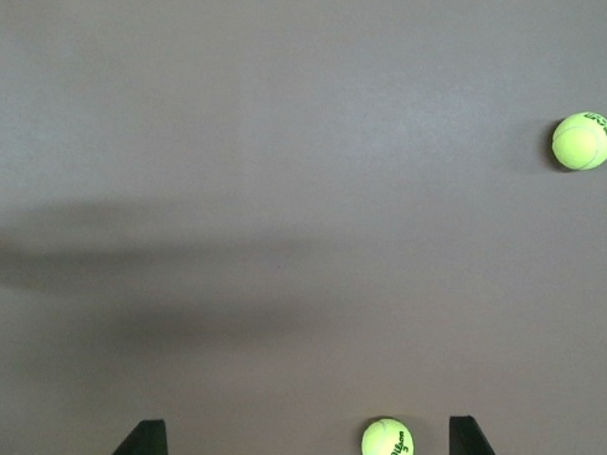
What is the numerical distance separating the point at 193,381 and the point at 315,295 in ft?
0.694

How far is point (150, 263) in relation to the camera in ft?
2.130

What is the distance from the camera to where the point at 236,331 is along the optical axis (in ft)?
2.142

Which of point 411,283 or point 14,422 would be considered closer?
point 411,283

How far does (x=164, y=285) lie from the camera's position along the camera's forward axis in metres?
0.652

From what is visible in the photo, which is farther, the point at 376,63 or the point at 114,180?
the point at 114,180

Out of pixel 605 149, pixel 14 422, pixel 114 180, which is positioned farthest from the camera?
pixel 14 422

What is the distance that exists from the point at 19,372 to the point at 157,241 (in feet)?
0.915

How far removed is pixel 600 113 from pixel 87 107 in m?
0.639

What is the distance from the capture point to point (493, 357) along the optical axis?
2.062 ft

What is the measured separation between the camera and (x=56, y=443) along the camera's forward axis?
69.9cm

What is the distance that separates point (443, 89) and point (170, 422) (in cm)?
58.0

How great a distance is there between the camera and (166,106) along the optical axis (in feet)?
2.028

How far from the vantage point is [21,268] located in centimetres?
66.4

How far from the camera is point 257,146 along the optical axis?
24.25 inches

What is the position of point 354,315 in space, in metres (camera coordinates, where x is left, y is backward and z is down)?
(-0.069, -0.636, 0.118)

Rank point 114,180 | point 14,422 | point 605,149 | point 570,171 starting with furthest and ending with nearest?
point 14,422
point 114,180
point 570,171
point 605,149

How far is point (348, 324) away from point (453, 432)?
489mm

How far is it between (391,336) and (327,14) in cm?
41.7

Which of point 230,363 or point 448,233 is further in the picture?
point 230,363

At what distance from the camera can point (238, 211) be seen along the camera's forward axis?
2.066ft

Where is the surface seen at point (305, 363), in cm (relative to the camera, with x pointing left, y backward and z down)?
(-0.4, -65.1, 18.7)

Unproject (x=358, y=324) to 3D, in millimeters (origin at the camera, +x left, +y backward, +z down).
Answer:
(-74, -637, 130)
